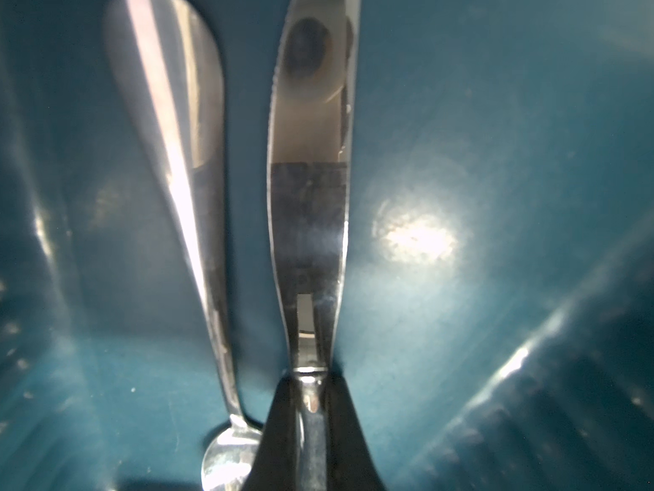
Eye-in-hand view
On the wrist cam picture, the slim shiny silver metal knife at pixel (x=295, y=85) is away from where the fingers aim, vertically, by 8.7 cm up.
From where the picture was taken, the small shiny silver metal spoon at pixel (x=160, y=44) is about 4.5 cm away.
To be in line with the small shiny silver metal spoon at pixel (x=160, y=44), the fingertips should slide 2.2 cm to the left.
